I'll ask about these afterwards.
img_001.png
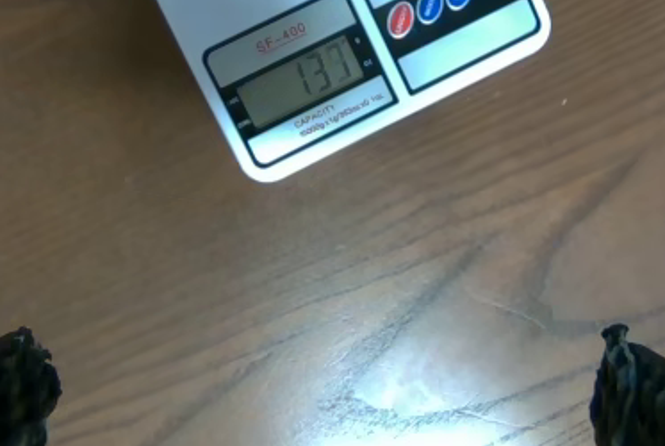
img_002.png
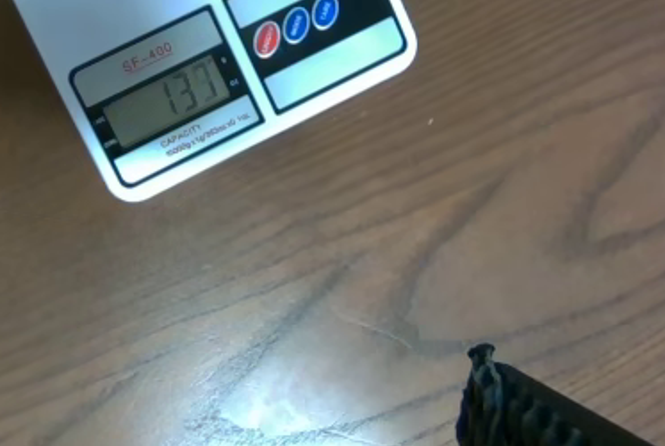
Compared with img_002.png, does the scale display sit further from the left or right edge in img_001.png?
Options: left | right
left

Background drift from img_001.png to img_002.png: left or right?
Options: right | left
left

